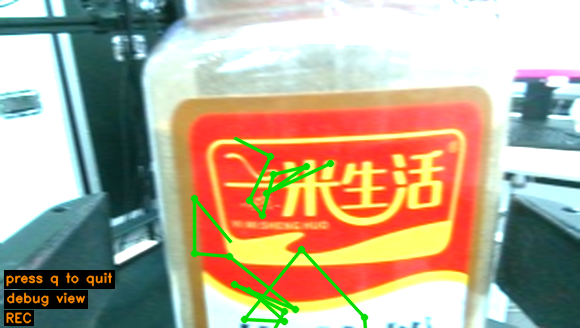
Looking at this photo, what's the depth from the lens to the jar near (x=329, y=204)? Relative to the camera, the jar near (x=329, y=204) sits at a depth of 7.4 cm.
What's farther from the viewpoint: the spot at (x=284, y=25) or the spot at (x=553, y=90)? Between the spot at (x=284, y=25) and the spot at (x=553, y=90), the greater distance from the camera belongs to the spot at (x=553, y=90).
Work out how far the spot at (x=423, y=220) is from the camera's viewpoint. From the viewpoint of this photo, the spot at (x=423, y=220) is 7.7 cm away.
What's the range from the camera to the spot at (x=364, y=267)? The camera sees the spot at (x=364, y=267) at a depth of 7.8 cm.
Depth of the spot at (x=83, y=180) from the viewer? The spot at (x=83, y=180) lies at roughly 176.7 cm from the camera.
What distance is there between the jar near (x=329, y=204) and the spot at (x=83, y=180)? The real-world distance between the jar near (x=329, y=204) and the spot at (x=83, y=180) is approximately 193.6 cm.
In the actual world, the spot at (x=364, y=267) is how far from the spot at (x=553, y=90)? The distance of the spot at (x=364, y=267) from the spot at (x=553, y=90) is about 154.4 cm.
